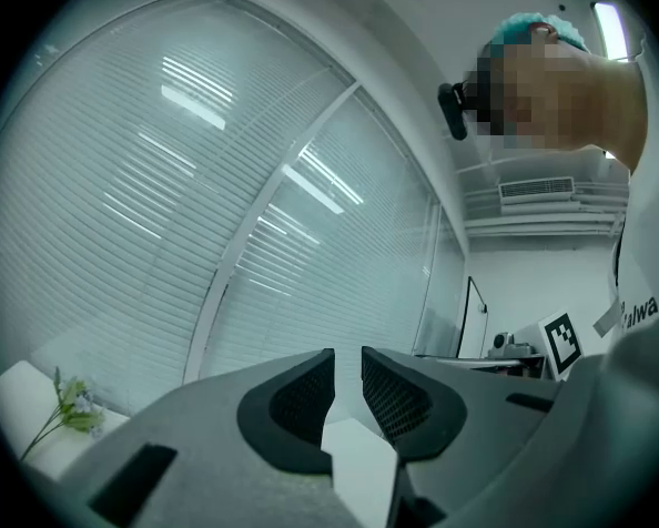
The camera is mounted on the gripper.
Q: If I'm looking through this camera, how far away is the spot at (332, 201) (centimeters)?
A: 60.8 cm.
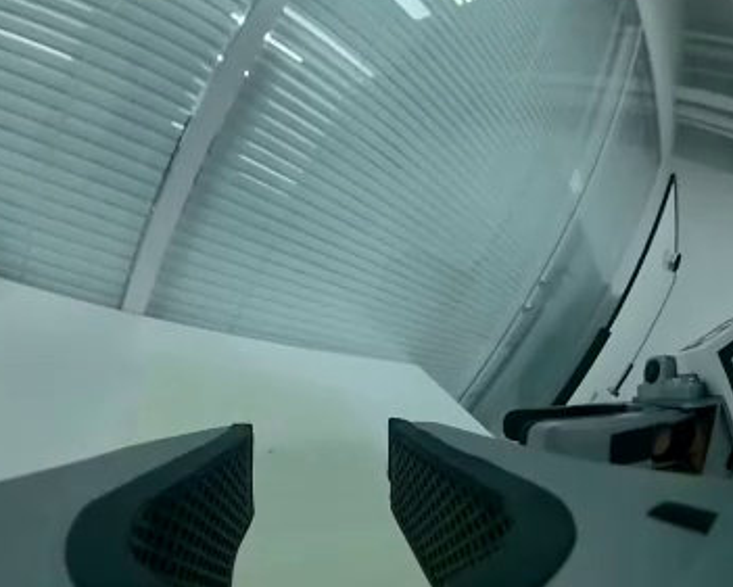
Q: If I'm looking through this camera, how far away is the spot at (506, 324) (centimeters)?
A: 109.3 cm.
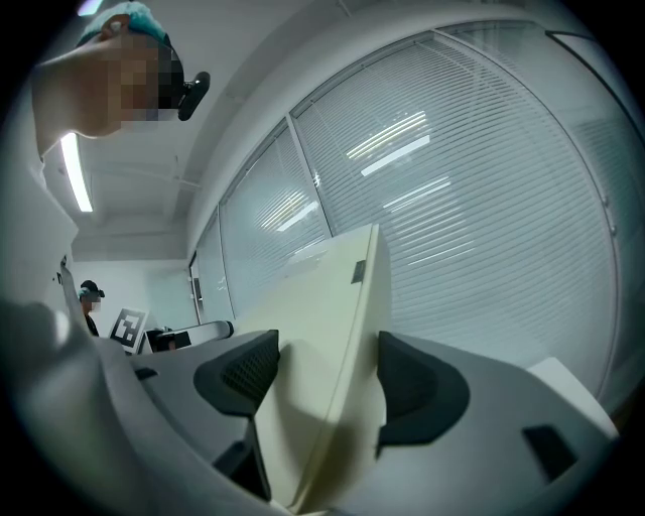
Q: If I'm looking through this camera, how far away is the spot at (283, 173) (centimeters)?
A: 82.4 cm.
